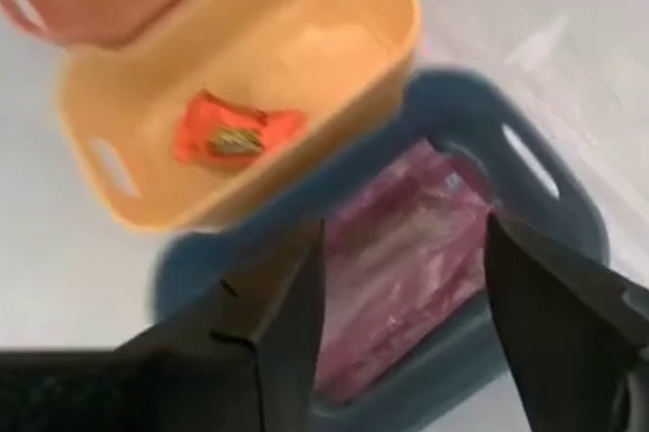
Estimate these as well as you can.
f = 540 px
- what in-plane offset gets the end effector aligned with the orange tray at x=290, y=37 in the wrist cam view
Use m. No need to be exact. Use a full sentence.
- Depth aside, aligning with the orange tray at x=290, y=37 needs a move of 0.05 metres to the left and 0.01 metres up.
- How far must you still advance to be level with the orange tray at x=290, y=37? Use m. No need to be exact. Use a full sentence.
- In the pointing direction, the distance still to close between the jaws and the orange tray at x=290, y=37 is 0.20 metres.
